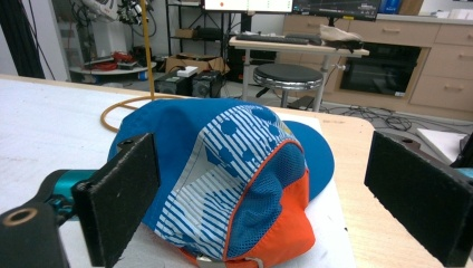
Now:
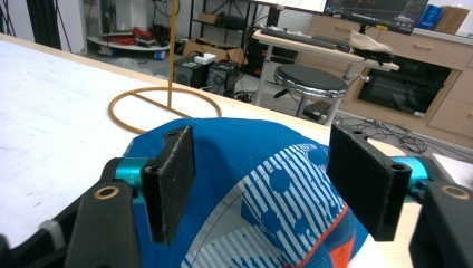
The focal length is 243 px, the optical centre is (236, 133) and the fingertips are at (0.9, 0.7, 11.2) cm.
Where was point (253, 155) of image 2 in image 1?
[209, 113]
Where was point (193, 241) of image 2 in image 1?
[175, 184]
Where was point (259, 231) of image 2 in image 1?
[222, 168]
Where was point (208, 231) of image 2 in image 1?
[186, 176]
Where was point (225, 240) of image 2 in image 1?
[200, 181]
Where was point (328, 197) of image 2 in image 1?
[266, 135]
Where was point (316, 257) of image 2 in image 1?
[264, 179]
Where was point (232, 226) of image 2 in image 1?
[203, 170]
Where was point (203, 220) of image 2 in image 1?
[181, 169]
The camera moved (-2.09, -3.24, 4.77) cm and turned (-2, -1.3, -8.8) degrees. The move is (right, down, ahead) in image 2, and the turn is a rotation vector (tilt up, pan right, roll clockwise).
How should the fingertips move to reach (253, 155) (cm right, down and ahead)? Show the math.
In image 1: (209, 113)
Lens distortion: small
Without the rotation = (209, 113) rotated by (2, 1.3, 8.8) degrees = (218, 101)
Disparity in y = 101 - 155 = -54 px
Pixels from centre = 101 - 133 = -32 px
Depth = (focal length × move down - pixels from centre × move ahead) / disparity = (243 × (-3.24) - (-32) × 4.77) / (-54) = (-787.32 - (-152.64)) / (-54) = -634.68 / (-54) = 11.8 cm
Right of the camera = (x - centre x) × depth / focal length = (253 - 236) × 11.8 / 243 = 0.8 cm
Down from the camera = (y - centre y) × depth / focal length = (155 - 133) × 11.8 / 243 = 1.1 cm
Offset = (right, down, depth) - fingertips = (0.8, 1.1, 11.8) - (0.9, 0.7, 11.2) = (-0.1, 0.4, 0.6) cm
Between the fingers? yes
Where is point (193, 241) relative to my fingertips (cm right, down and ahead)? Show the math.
In image 1: (175, 184)
Lens distortion: small
Without the rotation = (175, 184) rotated by (2, 1.3, 8.8) degrees = (175, 166)
Disparity in y = 166 - 241 = -75 px
Pixels from centre = 166 - 133 = 33 px
Depth = (focal length × move down - pixels from centre × move ahead) / disparity = (243 × (-3.24) - 33 × 4.77) / (-75) = (-787.32 - 157.41) / (-75) = -944.73 / (-75) = 12.6 cm
Right of the camera = (x - centre x) × depth / focal length = (193 - 236) × 12.6 / 243 = -2.2 cm
Down from the camera = (y - centre y) × depth / focal length = (241 - 133) × 12.6 / 243 = 5.6 cm
Offset = (right, down, depth) - fingertips = (-2.2, 5.6, 12.6) - (0.9, 0.7, 11.2) = (-3.1, 4.9, 1.4) cm
Between the fingers? no
